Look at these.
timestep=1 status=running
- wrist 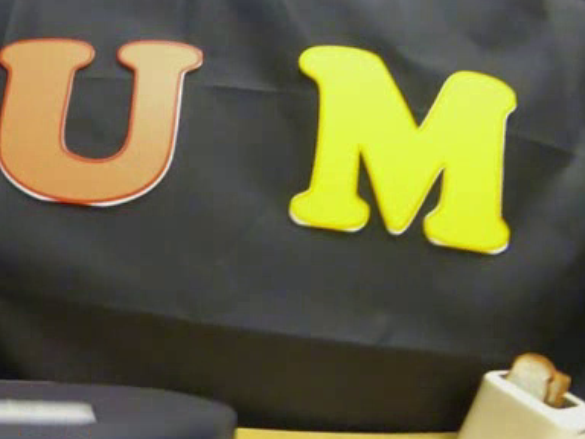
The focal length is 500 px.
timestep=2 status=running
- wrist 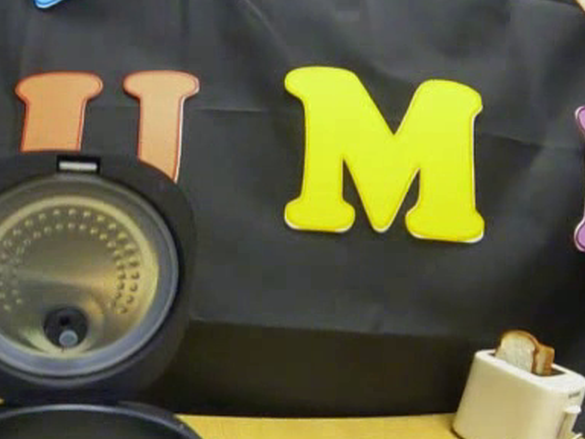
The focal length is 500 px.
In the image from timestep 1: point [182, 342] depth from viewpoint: 61.6 cm
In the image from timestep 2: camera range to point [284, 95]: 72.8 cm
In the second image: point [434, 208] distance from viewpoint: 73.2 cm
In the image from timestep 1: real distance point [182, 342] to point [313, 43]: 50.0 cm
